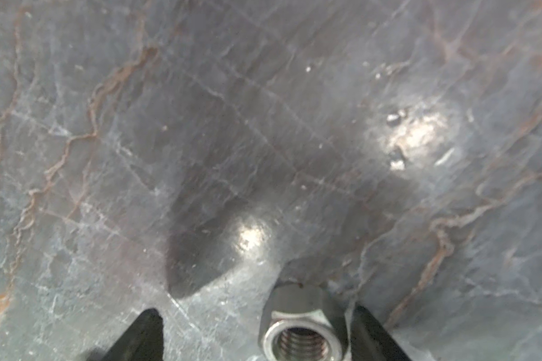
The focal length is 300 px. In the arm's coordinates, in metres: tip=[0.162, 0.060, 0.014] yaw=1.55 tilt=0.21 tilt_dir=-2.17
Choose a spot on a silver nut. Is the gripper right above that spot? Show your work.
Silver nut: pixel (303, 338)
Spot straight below the gripper: (256, 311)
Gap right in the picture ≈ 0.016 m
Gap up in the picture ≈ -0.002 m
Picture right, in the arm's axes = (cos(yaw), sin(yaw)) = (cos(1.55), sin(1.55)) = (0.021, 1.000)
Picture up, in the arm's axes = (-sin(yaw), cos(yaw)) = (-1.000, 0.021)
Move = gap right × picture right + gap up × picture up = 0.016 × (0.021, 1.000) + (-0.002) × (-1.000, 0.021) = (0.002, 0.016) m
New position = tip + move = (0.162, 0.060) + (0.002, 0.016) = (0.164, 0.076) m
Length of the move = √(0.002² + 0.016²) = 0.016 m
Lined up (within 0.02 m)? 0.016 < 0.02, so yes
